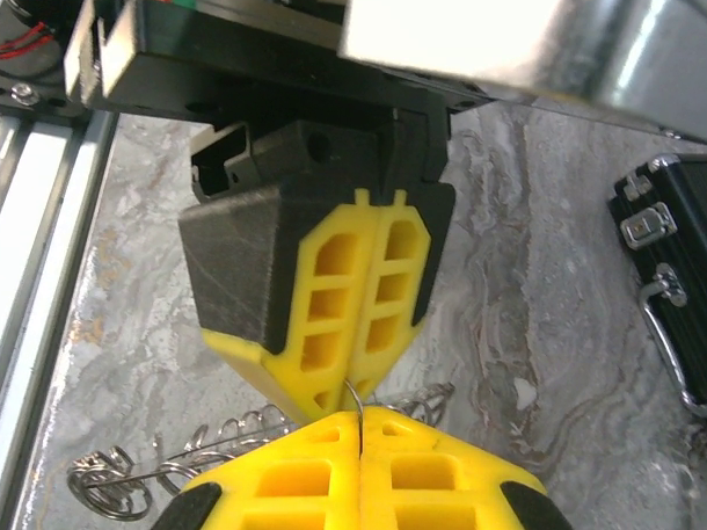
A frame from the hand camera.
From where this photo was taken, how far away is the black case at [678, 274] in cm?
34.7 cm

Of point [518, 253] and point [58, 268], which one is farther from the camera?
point [518, 253]

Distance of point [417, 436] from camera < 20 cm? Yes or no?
yes

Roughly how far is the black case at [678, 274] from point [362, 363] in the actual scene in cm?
34.2 cm

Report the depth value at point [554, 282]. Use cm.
36.1 cm

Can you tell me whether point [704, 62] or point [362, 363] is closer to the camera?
point [704, 62]

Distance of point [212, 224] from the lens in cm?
10.8 cm

